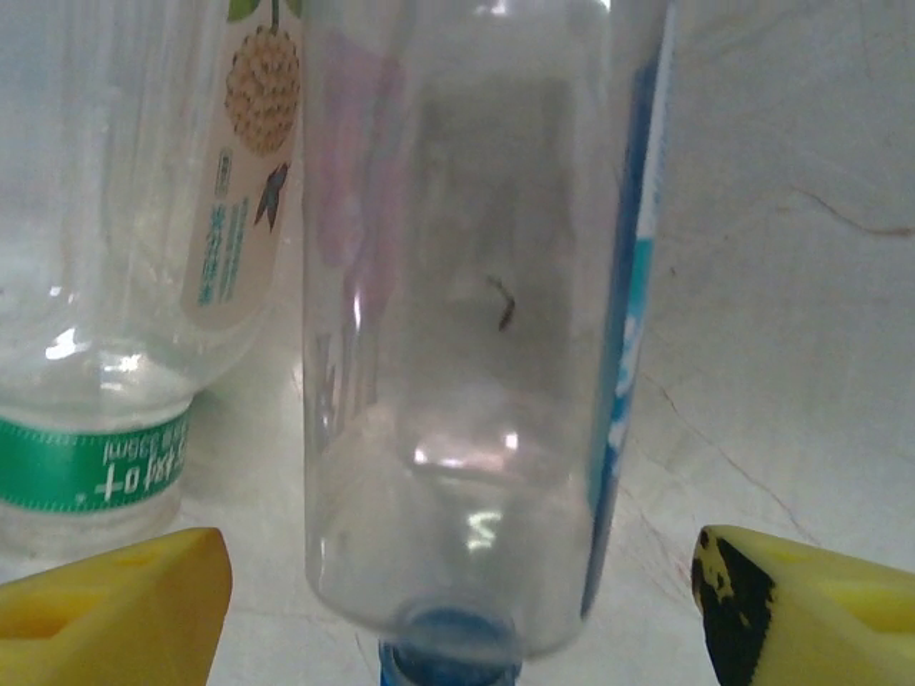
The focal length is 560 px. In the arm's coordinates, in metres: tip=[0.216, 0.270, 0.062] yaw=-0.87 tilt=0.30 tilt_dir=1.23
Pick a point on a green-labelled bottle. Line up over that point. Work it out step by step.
Green-labelled bottle: pixel (129, 286)
Going straight down, the gripper lands at: (487, 451)
Gap right in the picture ≈ -0.054 m
Gap up in the picture ≈ 0.045 m
Picture right, in the arm's axes = (cos(yaw), sin(yaw)) = (cos(-0.87), sin(-0.87)) = (0.645, -0.764)
Picture up, in the arm's axes = (-sin(yaw), cos(yaw)) = (0.764, 0.645)
Move = gap right × picture right + gap up × picture up = -0.054 × (0.645, -0.764) + 0.045 × (0.764, 0.645) = (0.000, 0.070) m
Target = tip + move = (0.216, 0.270) + (0.000, 0.070) = (0.216, 0.340) m
Length of the move = √(0.000² + 0.070²) = 0.070 m
Lined up before the move (within 0.02 m)? 0.070 ≥ 0.02, so no
